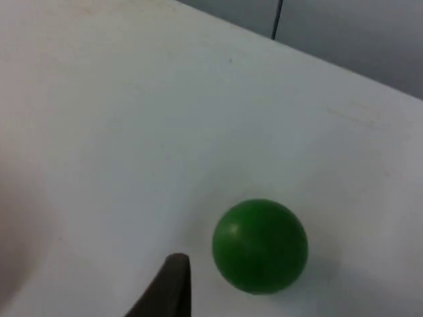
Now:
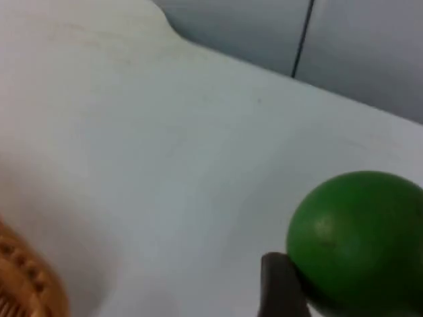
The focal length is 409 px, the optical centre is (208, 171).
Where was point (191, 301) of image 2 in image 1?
[125, 296]
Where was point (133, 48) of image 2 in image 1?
[86, 7]
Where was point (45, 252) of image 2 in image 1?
out of view
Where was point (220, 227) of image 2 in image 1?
[167, 211]
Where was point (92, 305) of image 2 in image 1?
[5, 297]
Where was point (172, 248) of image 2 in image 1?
[108, 232]
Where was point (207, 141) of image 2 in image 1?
[161, 113]
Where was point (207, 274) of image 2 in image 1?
[147, 265]
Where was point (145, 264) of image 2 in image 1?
[74, 251]
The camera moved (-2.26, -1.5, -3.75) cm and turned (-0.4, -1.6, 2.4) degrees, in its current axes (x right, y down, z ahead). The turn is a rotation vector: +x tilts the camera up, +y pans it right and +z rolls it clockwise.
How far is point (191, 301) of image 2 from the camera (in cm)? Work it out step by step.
Match in image 1: (125, 296)
Lens distortion: small
With the camera's turn undone = (125, 296) rotated by (0.4, 1.6, -2.4) degrees = (142, 295)
Shift in x = 142 - 191 = -49 px
Pixels from centre = 142 - 208 = -66 px
Depth = (focal length * move right - pixels from centre * move ahead) / shift = (409 * (-2.26) - (-66) * (-3.75)) / (-49) = (-924.34 - 247.5) / (-49) = -1171.84 / (-49) = 23.9 cm
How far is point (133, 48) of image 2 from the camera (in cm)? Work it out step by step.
Match in image 1: (86, 7)
Lens distortion: small
With the camera's turn undone = (86, 7) rotated by (0.4, 1.6, -2.4) degrees = (91, 10)
Shift in x = 91 - 133 = -42 px
Pixels from centre = 91 - 208 = -117 px
Depth = (focal length * move right - pixels from centre * move ahead) / shift = (409 * (-2.26) - (-117) * (-3.75)) / (-42) = (-924.34 - 438.75) / (-42) = -1363.09 / (-42) = 32.5 cm
